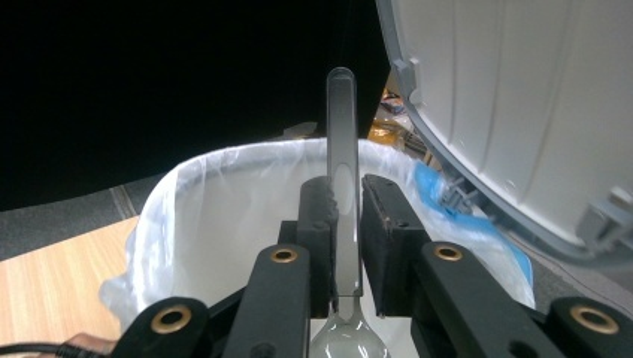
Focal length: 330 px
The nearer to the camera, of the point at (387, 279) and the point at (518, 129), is the point at (387, 279).
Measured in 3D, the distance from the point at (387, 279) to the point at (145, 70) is 115 centimeters.
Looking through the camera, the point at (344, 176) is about 11 centimeters away.
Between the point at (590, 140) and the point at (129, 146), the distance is 128 centimeters.
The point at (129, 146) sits 115 centimeters from the camera.
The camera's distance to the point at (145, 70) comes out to 102 centimeters.
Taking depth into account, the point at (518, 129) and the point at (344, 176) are 11 centimeters apart.
